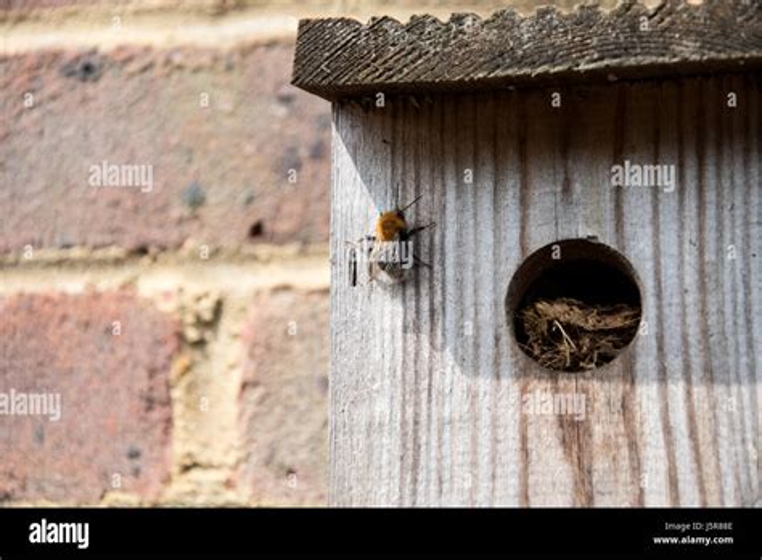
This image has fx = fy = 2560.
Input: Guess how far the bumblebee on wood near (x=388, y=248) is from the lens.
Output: Roughly 63.2 centimetres
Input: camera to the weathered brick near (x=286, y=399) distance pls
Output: Roughly 73.8 centimetres
